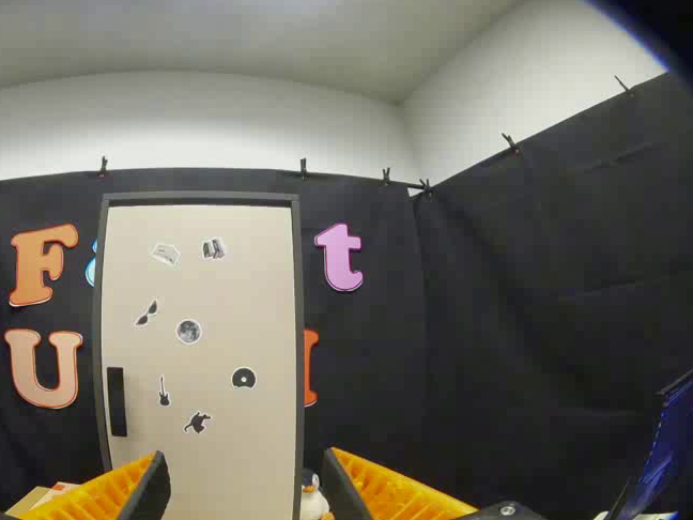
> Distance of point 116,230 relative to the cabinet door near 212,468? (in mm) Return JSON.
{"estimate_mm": 539}
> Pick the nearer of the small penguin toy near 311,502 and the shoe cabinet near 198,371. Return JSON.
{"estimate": "shoe cabinet"}
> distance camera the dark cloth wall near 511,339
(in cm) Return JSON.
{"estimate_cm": 111.1}
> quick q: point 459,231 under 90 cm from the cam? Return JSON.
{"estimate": false}
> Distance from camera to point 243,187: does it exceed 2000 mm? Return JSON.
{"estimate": false}
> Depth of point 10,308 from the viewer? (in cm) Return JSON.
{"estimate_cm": 76.0}
